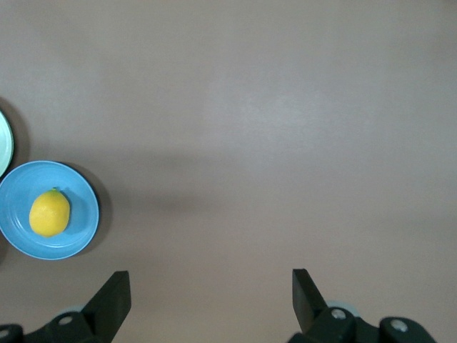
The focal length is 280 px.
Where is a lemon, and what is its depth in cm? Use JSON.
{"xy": [50, 211], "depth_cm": 49.4}
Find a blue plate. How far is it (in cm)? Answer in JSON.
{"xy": [33, 178], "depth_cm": 53.6}
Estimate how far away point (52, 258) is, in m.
0.544
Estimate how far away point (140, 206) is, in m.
0.558
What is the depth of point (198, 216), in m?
0.562
